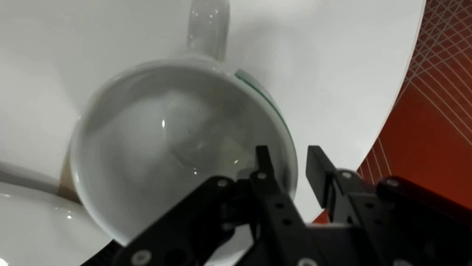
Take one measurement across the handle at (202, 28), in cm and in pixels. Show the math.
Physical span: about 3.0 cm
Opposite edges: (188, 27), (228, 31)
Span in the image = sqrt((228 - 188)^2 + (31 - 27)^2) = 40 px
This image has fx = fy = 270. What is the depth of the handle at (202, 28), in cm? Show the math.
Depth = focal length * physical span / span in the image = 270 * 3.0 / 40 = 20.2 cm
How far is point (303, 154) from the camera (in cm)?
23.1
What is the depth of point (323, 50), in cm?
20.2
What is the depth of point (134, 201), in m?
0.18
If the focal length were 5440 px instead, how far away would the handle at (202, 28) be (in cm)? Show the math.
Depth = focal length * physical span / span in the image = 5440 * 3.0 / 40 = 408.0 cm
